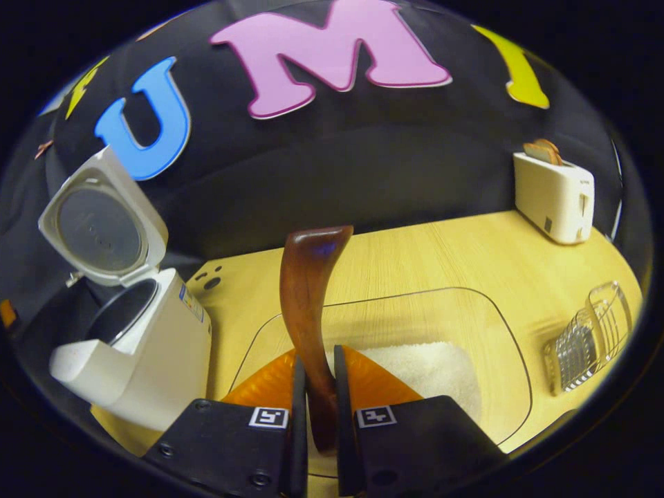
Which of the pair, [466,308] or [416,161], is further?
[416,161]

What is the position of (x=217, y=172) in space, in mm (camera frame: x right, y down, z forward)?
(-227, -178, 379)

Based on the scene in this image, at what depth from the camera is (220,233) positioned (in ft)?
1.690

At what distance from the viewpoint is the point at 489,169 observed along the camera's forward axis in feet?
1.121

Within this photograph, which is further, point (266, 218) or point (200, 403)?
point (266, 218)

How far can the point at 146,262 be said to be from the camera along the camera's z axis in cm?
27.1

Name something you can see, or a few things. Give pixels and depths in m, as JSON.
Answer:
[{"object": "wooden spoon", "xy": [306, 304], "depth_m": 0.089}]

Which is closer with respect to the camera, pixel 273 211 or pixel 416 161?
pixel 416 161

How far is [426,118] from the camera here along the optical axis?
0.292m

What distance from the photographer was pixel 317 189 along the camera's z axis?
1.371 feet

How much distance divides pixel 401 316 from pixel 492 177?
1.230ft

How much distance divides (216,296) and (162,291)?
271mm

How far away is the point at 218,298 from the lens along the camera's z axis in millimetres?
452

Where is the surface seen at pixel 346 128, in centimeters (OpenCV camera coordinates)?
(2.9, -22.9, 32.0)

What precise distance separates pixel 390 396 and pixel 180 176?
20.81 inches

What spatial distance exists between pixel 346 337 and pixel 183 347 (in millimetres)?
212

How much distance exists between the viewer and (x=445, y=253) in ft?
1.200

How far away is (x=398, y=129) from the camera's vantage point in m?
0.315
